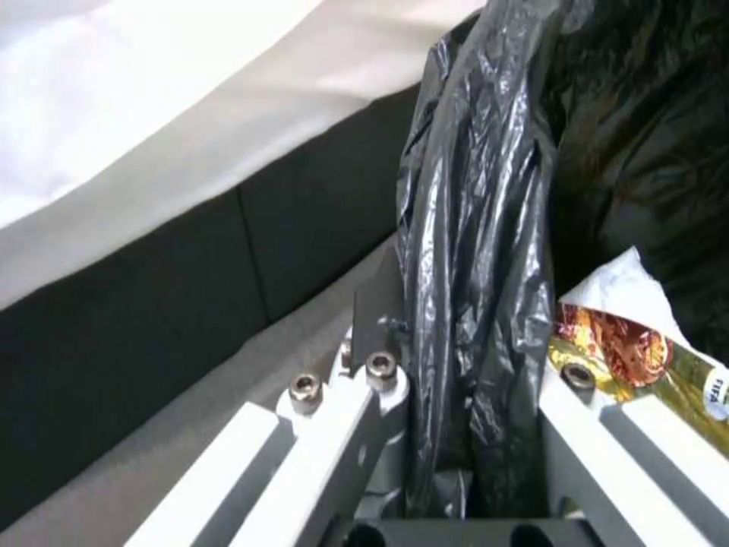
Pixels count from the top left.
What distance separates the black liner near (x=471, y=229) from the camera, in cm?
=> 9.5 cm
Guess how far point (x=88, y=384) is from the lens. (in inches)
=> 9.2 in
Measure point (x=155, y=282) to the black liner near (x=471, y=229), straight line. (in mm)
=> 214 mm
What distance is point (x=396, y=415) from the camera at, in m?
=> 0.093 m
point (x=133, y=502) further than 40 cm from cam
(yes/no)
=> No
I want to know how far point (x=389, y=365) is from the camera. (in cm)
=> 9.6 cm
